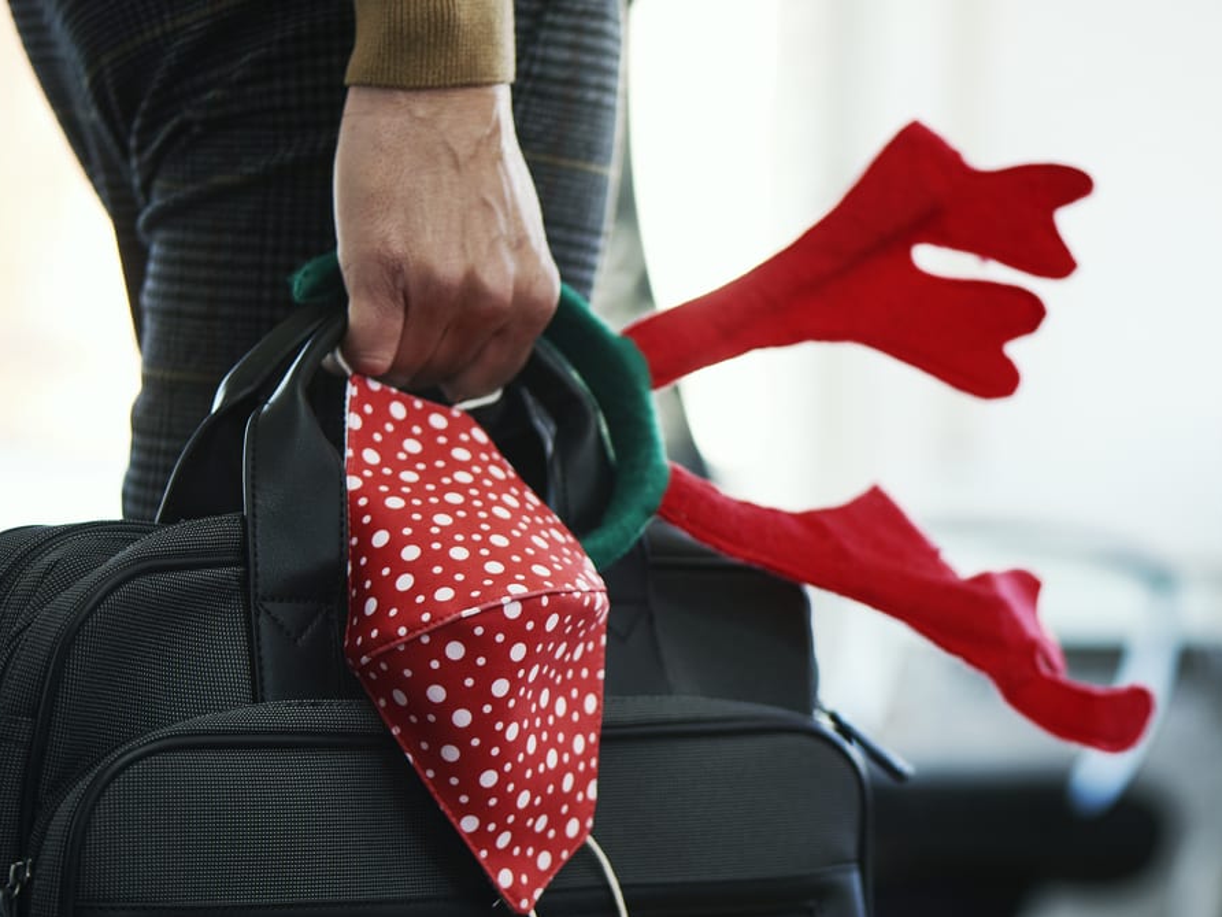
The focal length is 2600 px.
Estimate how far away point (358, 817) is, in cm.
85.4
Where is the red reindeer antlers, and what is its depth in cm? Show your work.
Position in the image: (933, 341)
Opposite edges: (856, 187), (1037, 723)
Apparent size = sqrt((1037 - 856)^2 + (723 - 187)^2) = 566 px
Actual size ≈ 22.0 cm
Distance = focal length * actual size / apparent size = 2600 * 22.0 / 566 = 101.1 cm
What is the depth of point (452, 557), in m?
0.854
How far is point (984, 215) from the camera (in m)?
1.007
